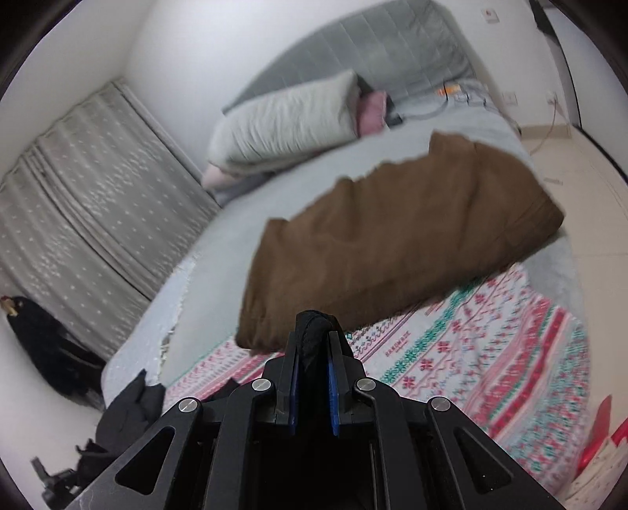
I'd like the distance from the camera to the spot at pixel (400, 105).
I'd say 920 millimeters.
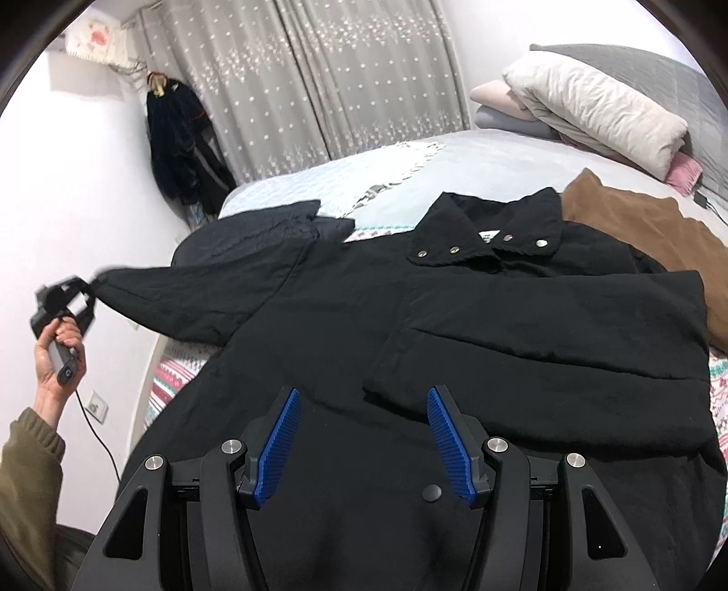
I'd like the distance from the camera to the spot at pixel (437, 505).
I'd say 160 millimeters.
